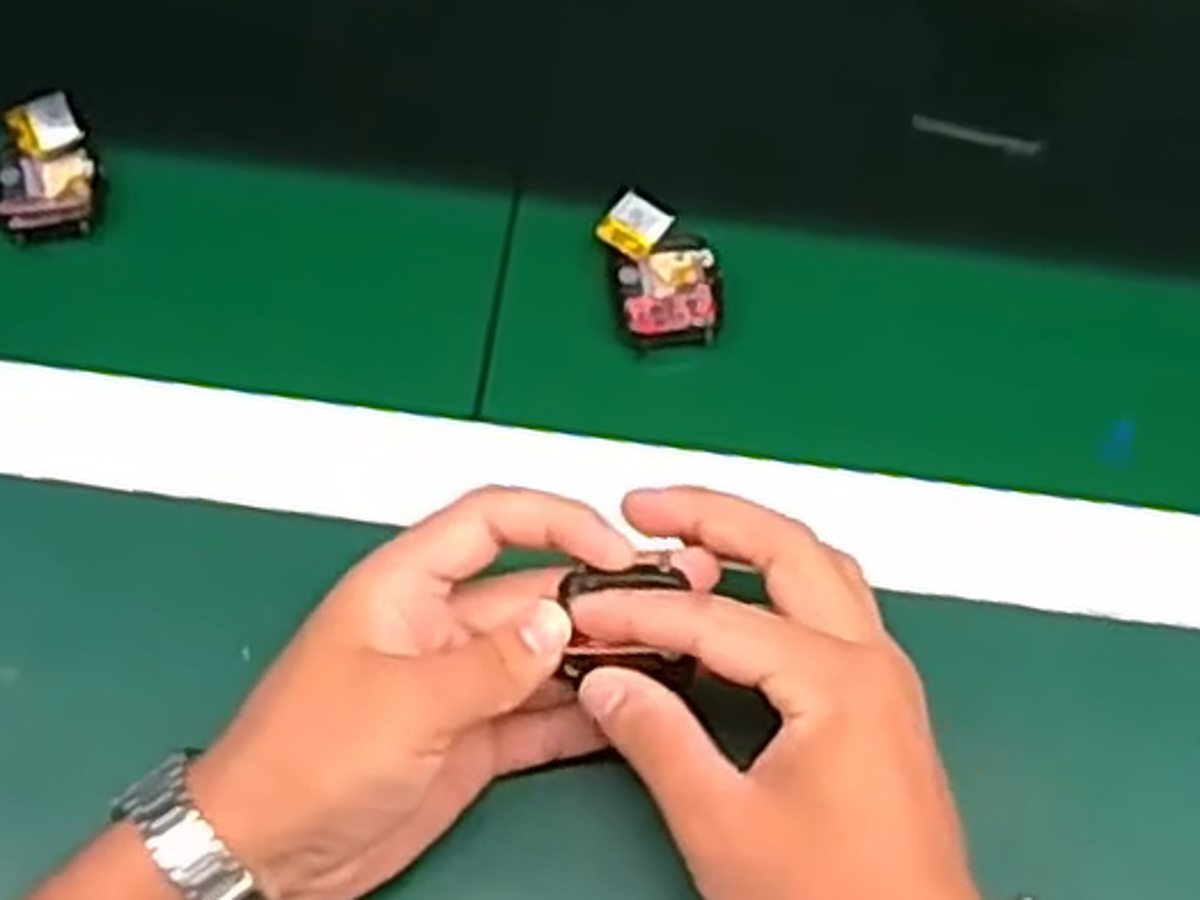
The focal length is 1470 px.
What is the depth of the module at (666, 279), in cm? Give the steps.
Edge pixels: (632, 190), (674, 347)
Actual size ≈ 5.7 cm
Size in the image = √((674 − 632)² + (347 − 190)²) = 163 px
Depth = focal length × actual size ÷ size in the image = 1470 × 5.7 ÷ 163 = 51.4 cm
